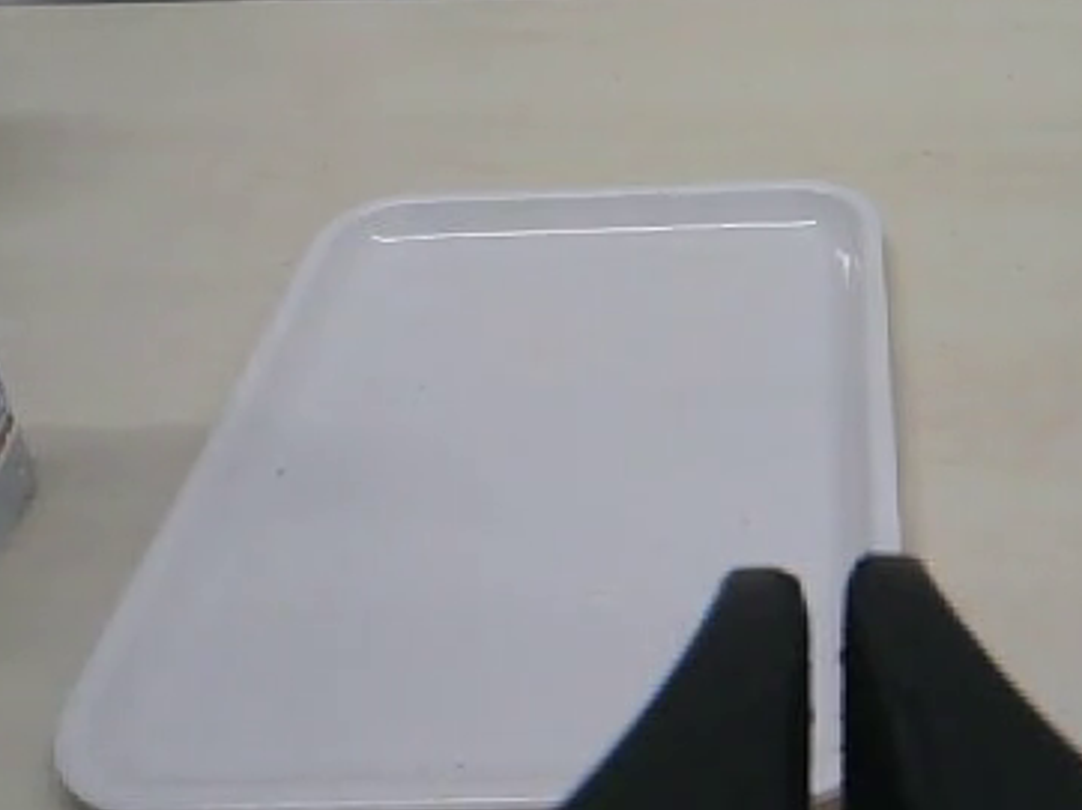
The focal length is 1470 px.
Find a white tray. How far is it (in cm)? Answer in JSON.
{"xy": [518, 416], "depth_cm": 43.4}
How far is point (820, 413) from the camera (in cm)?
43.0
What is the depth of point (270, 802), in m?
0.323
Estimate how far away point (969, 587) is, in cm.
37.3
